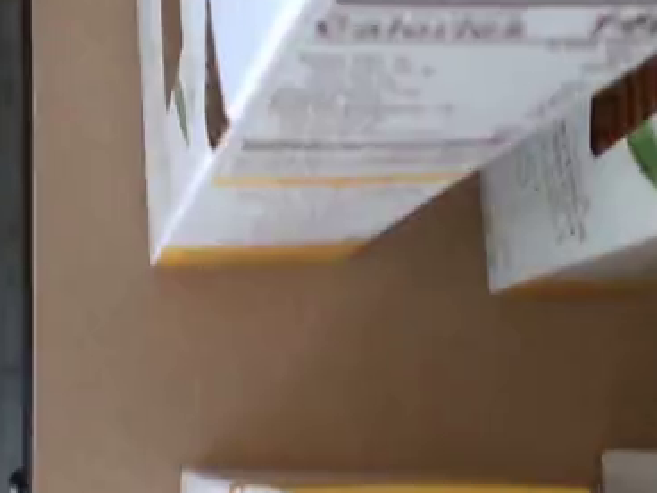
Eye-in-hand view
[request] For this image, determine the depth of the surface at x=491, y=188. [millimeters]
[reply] I'd estimate 294mm.
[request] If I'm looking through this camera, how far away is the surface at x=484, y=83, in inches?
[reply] About 5.7in from the camera.
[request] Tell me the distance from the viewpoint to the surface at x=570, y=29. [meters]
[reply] It's 0.128m away.
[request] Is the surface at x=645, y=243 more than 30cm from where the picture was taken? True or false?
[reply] False
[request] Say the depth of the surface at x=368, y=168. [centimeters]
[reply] Around 18.7cm.
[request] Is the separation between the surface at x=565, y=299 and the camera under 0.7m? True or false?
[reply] True
